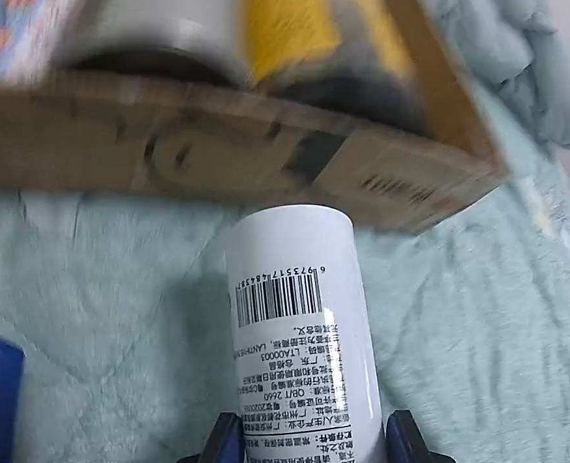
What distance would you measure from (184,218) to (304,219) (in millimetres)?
103

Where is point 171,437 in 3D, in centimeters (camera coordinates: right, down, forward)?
(-5.1, 8.6, 15.1)

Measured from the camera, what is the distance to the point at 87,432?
0.450 feet

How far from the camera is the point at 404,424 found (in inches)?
3.80

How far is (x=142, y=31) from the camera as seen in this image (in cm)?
13.5

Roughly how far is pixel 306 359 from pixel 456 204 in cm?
17.5

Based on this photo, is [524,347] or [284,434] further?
[524,347]

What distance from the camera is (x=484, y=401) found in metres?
0.252

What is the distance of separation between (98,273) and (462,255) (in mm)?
282

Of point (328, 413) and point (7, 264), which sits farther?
point (7, 264)

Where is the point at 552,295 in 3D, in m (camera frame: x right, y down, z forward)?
(0.313, 0.062, 0.395)

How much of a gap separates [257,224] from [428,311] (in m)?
0.194

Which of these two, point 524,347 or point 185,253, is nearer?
point 185,253

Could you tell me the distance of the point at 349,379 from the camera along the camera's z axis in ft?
0.331

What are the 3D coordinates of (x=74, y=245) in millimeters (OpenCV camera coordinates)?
(-99, 2, 173)

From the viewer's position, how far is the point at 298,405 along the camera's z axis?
97mm

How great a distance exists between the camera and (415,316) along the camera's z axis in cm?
26.0

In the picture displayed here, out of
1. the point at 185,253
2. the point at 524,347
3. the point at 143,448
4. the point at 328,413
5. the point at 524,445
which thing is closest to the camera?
the point at 328,413

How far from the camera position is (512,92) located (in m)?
0.564

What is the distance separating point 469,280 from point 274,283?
0.258m

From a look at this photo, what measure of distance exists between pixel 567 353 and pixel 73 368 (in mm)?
468

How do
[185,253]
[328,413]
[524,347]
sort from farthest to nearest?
1. [524,347]
2. [185,253]
3. [328,413]

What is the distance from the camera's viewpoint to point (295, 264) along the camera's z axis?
0.111 meters
